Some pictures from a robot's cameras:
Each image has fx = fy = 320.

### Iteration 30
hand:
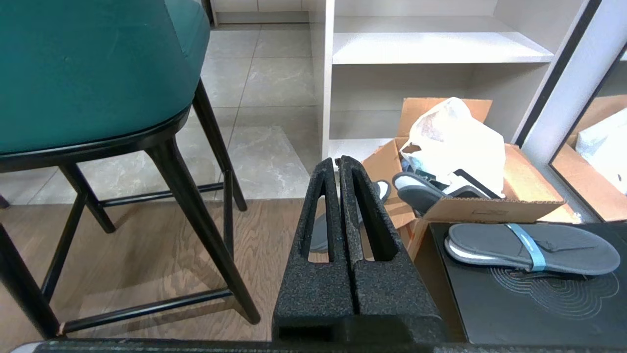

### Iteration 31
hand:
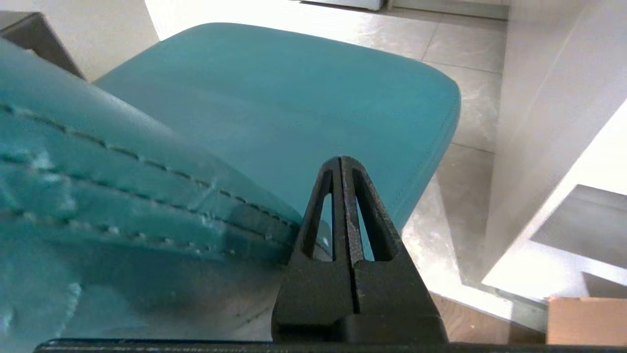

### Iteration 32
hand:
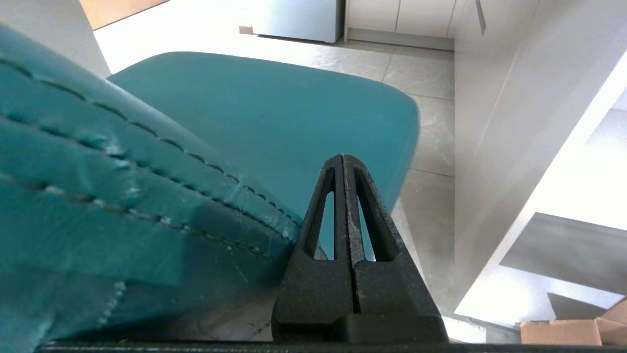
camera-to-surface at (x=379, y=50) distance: 75.2 in
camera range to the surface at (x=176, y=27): 85.9 in
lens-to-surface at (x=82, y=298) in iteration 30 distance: 30.2 in
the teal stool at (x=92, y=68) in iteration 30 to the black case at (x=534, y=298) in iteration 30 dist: 26.5 in
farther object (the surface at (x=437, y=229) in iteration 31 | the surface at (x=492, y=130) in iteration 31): the surface at (x=492, y=130) in iteration 31
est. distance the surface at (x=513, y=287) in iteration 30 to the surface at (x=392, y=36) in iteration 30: 25.6 in
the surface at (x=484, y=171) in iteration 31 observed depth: 40.2 in
